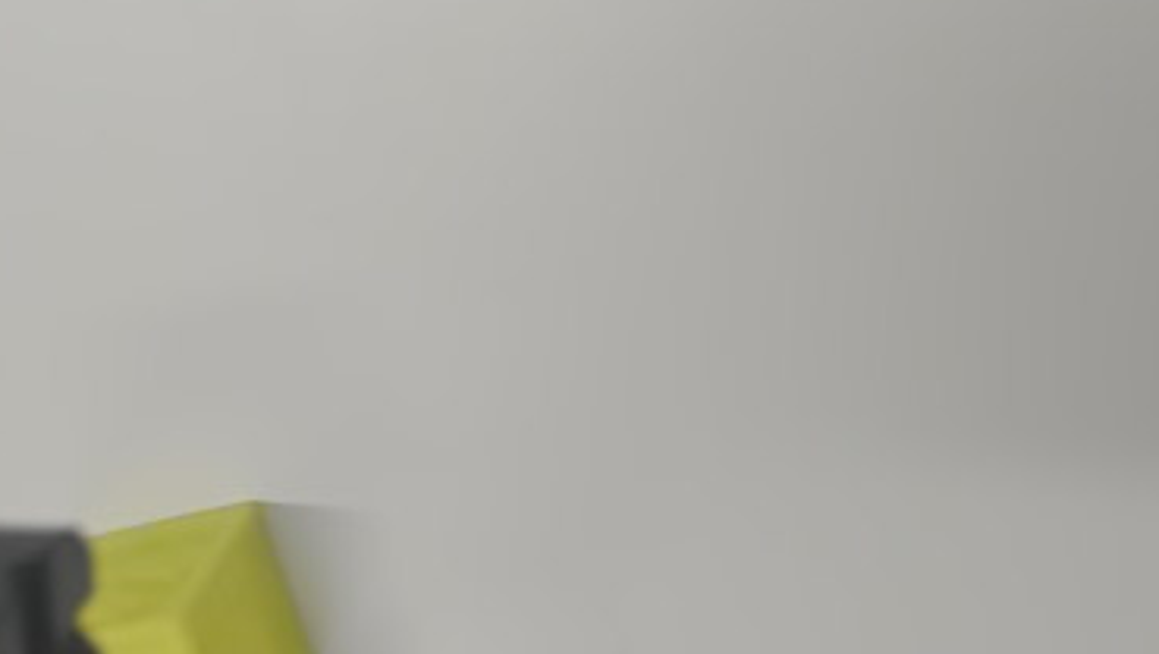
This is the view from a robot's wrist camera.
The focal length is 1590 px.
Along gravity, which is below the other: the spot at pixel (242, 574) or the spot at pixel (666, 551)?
spot at pixel (666, 551)
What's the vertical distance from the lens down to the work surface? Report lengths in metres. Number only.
0.371
